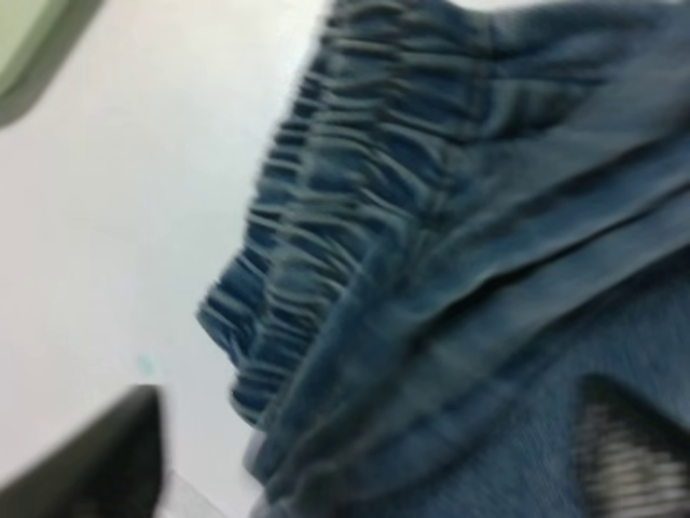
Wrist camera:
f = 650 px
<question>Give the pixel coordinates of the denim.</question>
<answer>(432, 217)</answer>
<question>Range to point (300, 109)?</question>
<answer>Approximately 20.3 cm.</answer>
